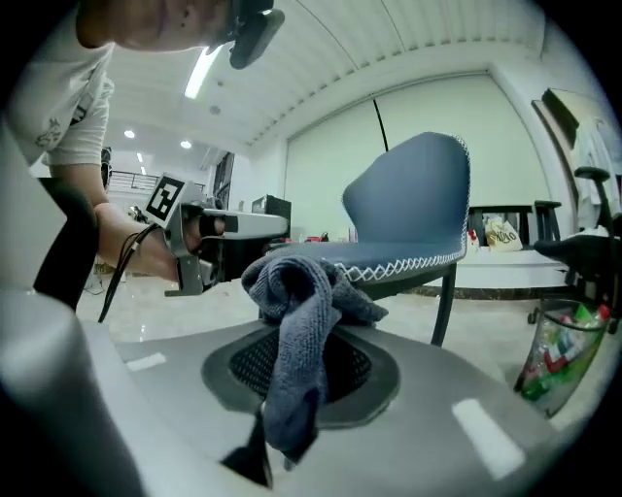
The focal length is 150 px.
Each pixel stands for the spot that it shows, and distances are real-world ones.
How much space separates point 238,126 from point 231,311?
355.4cm

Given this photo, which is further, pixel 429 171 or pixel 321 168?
pixel 321 168

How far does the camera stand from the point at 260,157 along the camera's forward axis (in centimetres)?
298.7

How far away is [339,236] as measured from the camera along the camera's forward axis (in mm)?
1810

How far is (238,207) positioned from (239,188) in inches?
23.24

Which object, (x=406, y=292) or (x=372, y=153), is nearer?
(x=406, y=292)

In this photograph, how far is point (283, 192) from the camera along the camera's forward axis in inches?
103.83

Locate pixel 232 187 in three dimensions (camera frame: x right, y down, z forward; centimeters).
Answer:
(-232.0, -176.5, 403.2)

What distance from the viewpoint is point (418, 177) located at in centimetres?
33.4

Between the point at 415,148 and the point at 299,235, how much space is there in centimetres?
208.1

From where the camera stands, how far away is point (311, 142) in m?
2.28

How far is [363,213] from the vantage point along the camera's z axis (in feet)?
1.72

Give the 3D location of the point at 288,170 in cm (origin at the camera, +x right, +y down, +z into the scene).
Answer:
(-39.7, -145.1, 263.7)

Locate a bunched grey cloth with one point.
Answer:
(291, 282)

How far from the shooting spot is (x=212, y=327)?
0.64 metres

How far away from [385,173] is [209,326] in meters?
1.07

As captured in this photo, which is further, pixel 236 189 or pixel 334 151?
pixel 236 189

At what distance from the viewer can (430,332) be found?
0.55 meters
